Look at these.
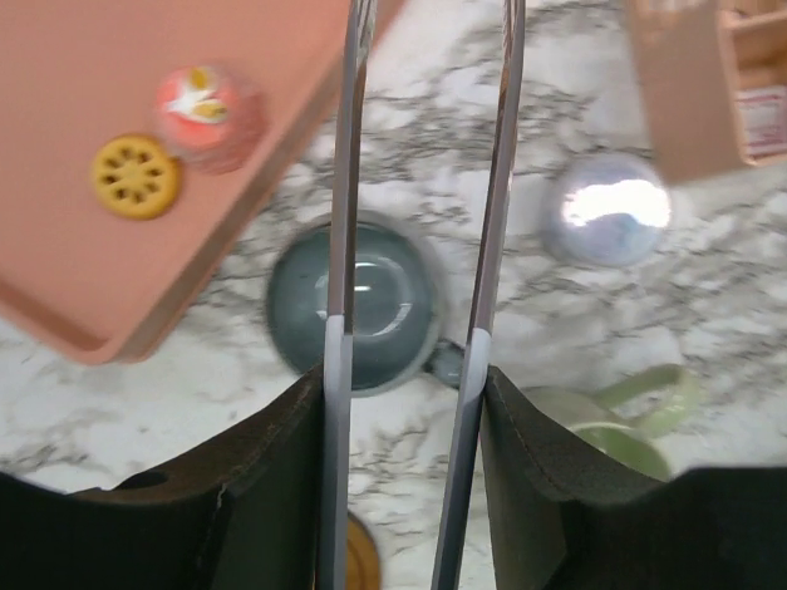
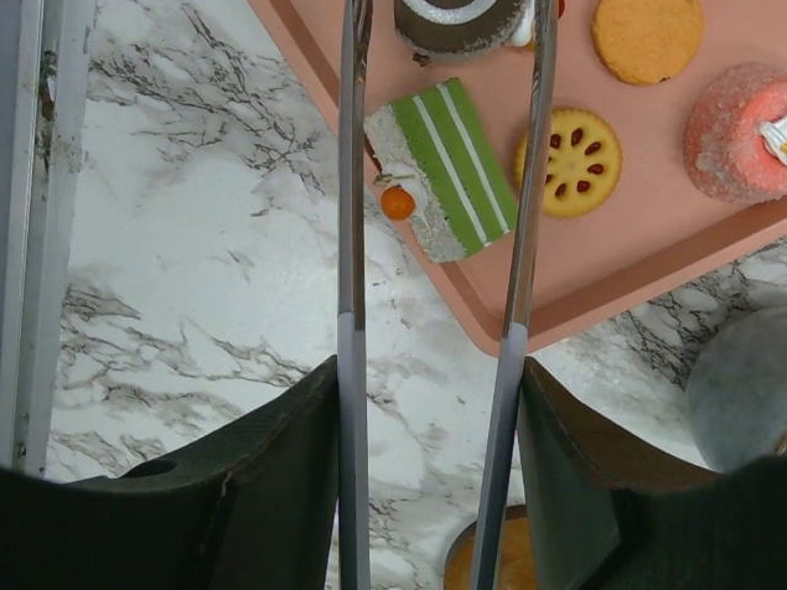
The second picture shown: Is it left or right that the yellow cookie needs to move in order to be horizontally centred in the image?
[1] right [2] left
[2]
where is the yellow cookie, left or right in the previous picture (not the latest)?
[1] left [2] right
[1]
